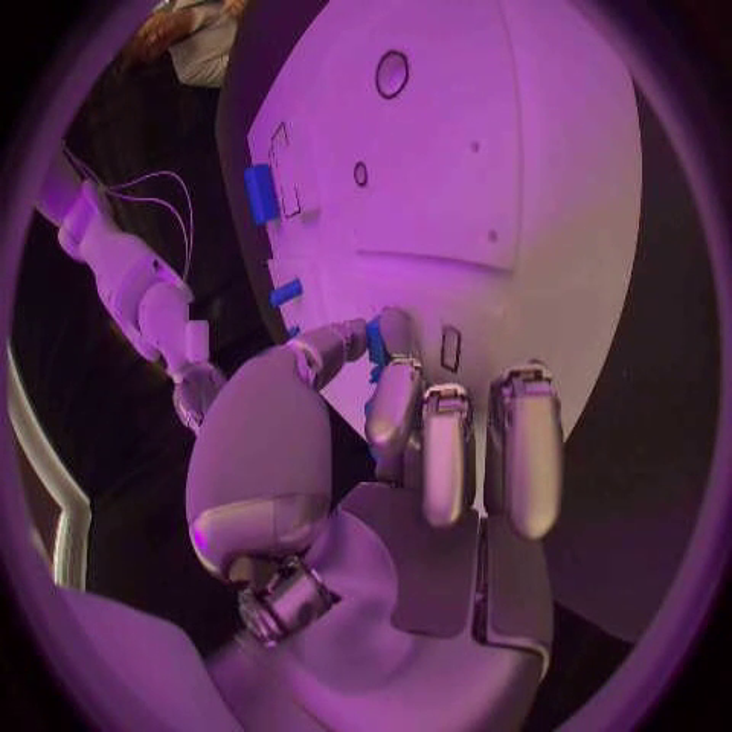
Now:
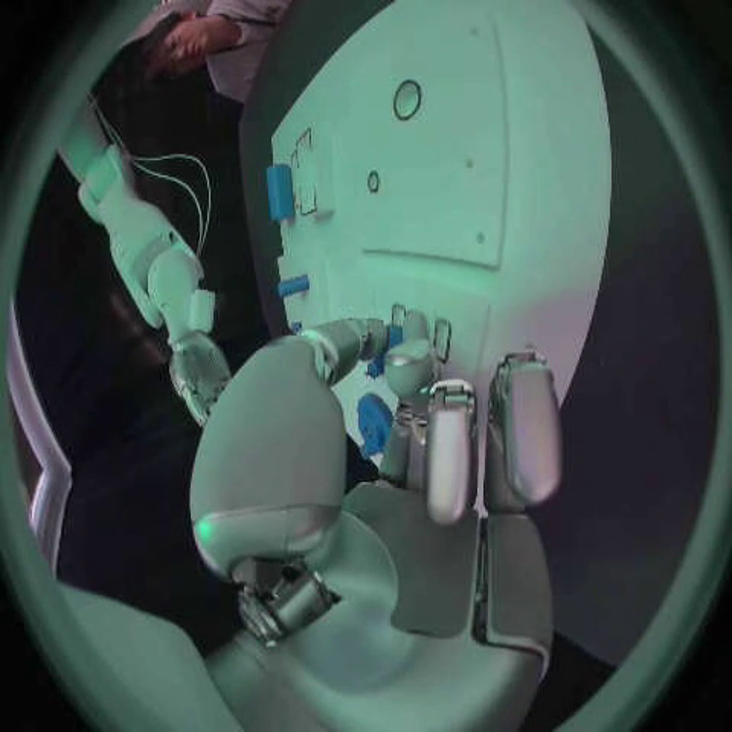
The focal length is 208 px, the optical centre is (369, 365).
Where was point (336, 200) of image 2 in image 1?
[321, 198]
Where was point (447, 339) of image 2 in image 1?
[456, 347]
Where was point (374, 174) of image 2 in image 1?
[360, 166]
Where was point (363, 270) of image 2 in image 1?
[359, 273]
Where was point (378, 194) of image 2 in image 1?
[368, 188]
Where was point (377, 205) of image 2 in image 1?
[367, 200]
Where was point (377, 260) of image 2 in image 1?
[373, 261]
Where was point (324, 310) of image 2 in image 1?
[320, 314]
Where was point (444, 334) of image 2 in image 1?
[453, 342]
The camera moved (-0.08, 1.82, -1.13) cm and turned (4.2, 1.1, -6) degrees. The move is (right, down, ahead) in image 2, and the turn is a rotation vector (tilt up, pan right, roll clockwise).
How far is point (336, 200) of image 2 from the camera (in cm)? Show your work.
Match in image 1: (321, 198)
Lens distortion: too large to triangulate
Depth: about 17.0 cm
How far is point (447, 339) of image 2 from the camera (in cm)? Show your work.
Match in image 1: (456, 347)
Lens distortion: small
With the camera's turn undone = (456, 347) rotated by (-4.2, -1.1, 6) degrees = (452, 371)
Parallax in y = 371 - 339 = 32 px
Pixels from centre = 371 - 365 = 6 px
Depth = (focal length * move down - pixels from centre * move ahead) / parallax = (208 * 1.82 - 6 * (-1.13)) / 32 = (378.56 - (-6.78)) / 32 = 385.34 / 32 = 12.0 cm
